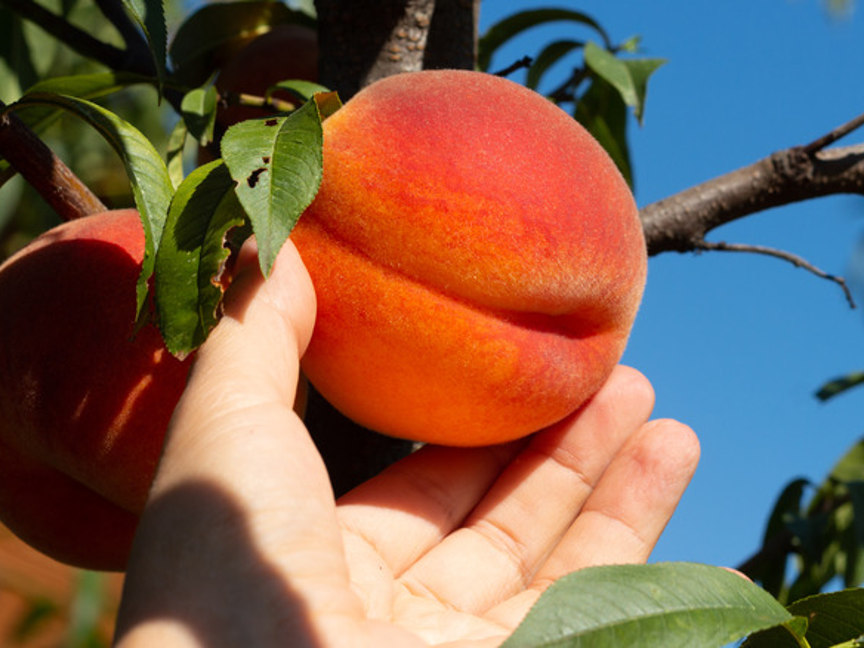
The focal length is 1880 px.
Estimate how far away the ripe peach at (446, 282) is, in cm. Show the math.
Edge pixels: (467, 70), (467, 447)
Physical size ~ 7.1 cm
Size in pixels = 447 - 70 = 377 px
Distance from the camera = focal length * physical size / size in pixels = 1880 * 7.1 / 377 = 35.4 cm
